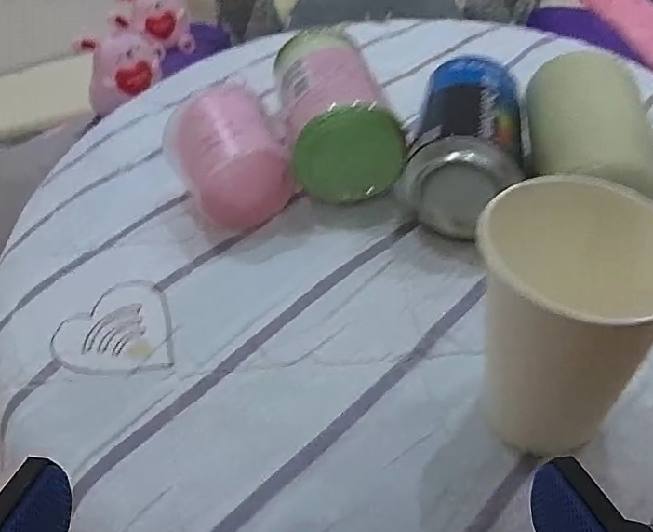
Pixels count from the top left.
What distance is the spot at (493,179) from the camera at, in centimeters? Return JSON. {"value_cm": 27.0}
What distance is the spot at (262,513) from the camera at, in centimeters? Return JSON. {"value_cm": 19.5}
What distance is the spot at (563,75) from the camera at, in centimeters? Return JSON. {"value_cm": 29.5}
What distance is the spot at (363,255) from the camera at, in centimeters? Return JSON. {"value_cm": 29.7}
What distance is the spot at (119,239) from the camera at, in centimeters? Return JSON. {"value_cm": 32.7}
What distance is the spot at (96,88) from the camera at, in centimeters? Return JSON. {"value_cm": 75.2}
